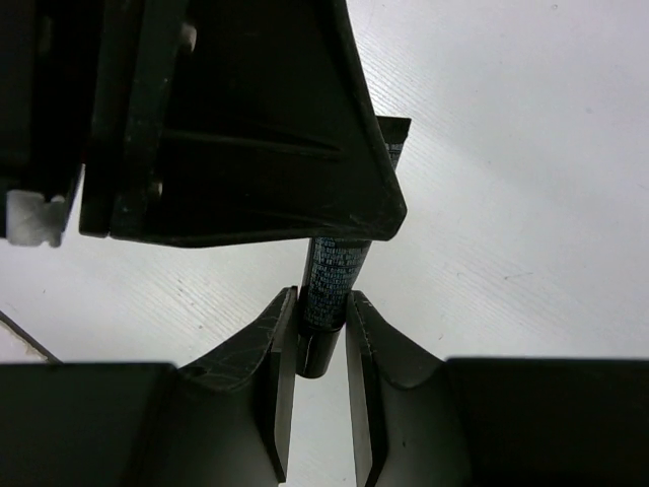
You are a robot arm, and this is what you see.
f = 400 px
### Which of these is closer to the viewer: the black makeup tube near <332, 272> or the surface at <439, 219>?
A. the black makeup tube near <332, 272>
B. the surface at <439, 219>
A. the black makeup tube near <332, 272>

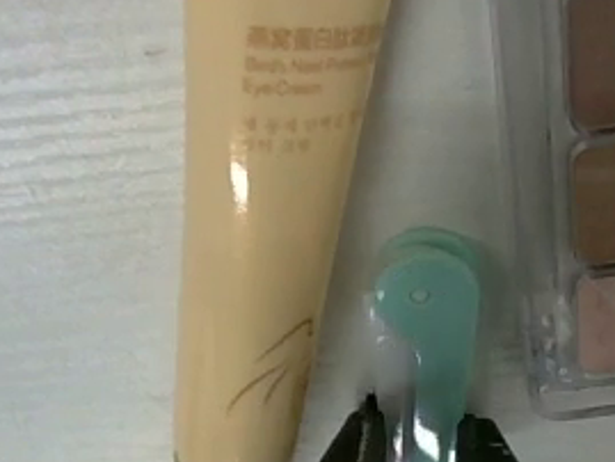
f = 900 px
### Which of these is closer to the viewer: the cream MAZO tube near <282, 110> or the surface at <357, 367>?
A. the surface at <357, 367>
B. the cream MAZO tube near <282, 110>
B. the cream MAZO tube near <282, 110>

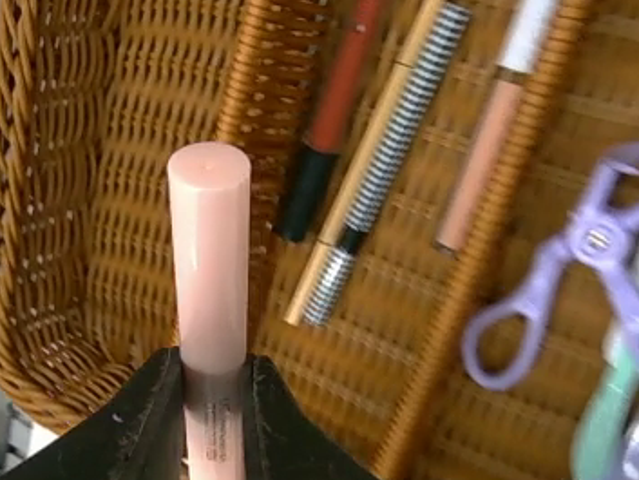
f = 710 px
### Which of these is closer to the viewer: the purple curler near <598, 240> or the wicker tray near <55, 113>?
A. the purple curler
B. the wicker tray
A. the purple curler

